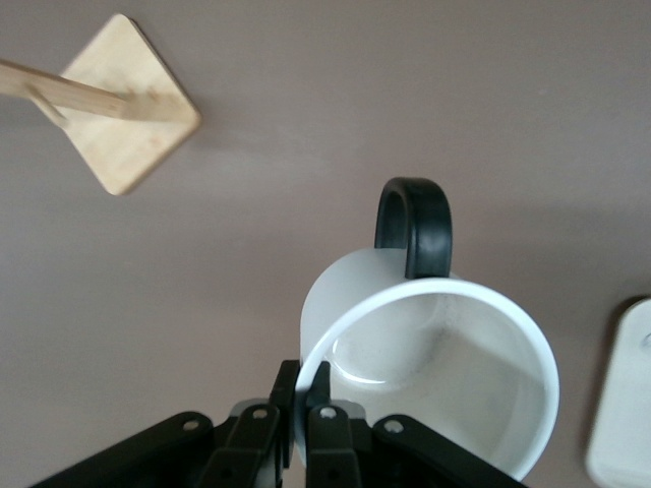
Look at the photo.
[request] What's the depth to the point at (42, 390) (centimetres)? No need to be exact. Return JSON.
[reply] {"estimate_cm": 60}
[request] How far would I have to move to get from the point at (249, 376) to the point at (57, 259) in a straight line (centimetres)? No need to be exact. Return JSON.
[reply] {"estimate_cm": 32}
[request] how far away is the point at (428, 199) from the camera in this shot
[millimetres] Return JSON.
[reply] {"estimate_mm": 140}
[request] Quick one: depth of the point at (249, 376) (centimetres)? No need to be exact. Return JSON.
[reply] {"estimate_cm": 52}
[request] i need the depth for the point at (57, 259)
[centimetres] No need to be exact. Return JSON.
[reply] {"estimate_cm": 55}
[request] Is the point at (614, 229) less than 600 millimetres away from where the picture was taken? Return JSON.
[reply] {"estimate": true}
